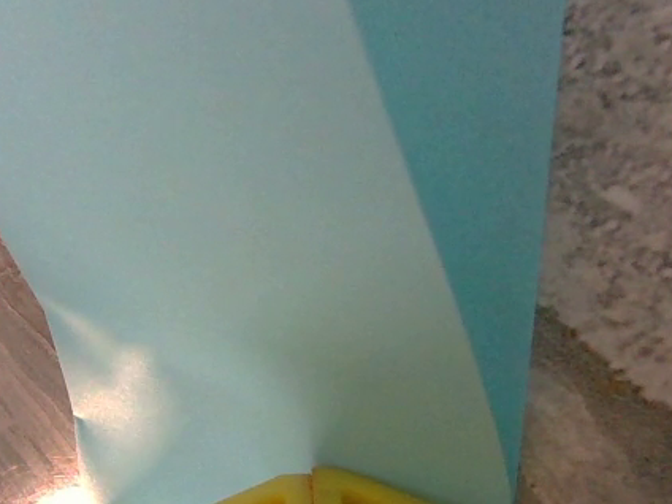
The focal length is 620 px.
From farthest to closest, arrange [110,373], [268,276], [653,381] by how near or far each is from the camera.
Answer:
[110,373]
[268,276]
[653,381]

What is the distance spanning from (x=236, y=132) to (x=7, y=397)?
0.123 meters

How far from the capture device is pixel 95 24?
0.101 metres

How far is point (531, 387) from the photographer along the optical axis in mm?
69

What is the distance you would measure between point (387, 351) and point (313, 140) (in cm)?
2.8

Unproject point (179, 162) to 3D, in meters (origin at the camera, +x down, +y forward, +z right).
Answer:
(-0.014, 0.095, -0.024)

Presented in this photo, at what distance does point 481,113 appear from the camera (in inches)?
2.57

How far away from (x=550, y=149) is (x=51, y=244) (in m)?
0.105

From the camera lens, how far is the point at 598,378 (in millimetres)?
64

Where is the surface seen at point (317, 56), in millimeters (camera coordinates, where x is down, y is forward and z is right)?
(-24, 75, -2)

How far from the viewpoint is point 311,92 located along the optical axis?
77 millimetres

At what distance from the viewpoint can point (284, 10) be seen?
7.7cm

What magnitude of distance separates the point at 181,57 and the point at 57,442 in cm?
10.7

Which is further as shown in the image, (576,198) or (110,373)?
(110,373)

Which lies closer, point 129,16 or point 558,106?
point 558,106

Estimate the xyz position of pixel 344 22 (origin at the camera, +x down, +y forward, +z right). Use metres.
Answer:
(-0.026, 0.072, 0.001)

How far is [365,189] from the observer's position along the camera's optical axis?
0.248ft

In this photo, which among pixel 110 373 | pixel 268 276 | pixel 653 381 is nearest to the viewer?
pixel 653 381

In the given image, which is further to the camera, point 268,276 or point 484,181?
point 268,276

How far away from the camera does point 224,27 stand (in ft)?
0.274

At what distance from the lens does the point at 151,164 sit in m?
0.099
